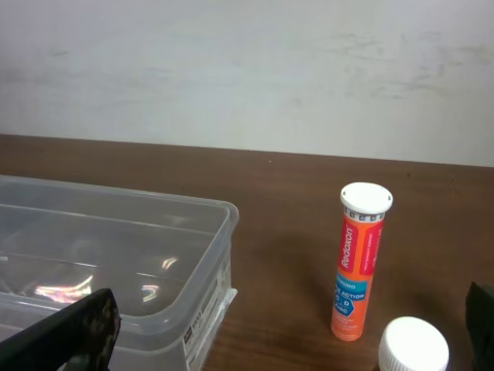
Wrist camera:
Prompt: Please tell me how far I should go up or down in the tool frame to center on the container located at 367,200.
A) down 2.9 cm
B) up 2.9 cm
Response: A)

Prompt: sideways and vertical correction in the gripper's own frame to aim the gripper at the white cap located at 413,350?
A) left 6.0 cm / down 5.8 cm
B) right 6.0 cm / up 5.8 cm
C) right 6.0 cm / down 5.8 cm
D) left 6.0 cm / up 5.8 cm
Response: C)

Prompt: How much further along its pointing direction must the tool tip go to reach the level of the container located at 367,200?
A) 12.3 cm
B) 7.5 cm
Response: A)

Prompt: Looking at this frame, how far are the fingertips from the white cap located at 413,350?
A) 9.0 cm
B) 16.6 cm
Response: A)

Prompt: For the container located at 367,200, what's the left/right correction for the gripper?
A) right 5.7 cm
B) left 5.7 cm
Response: A)

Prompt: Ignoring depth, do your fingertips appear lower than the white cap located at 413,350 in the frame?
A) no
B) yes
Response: A)

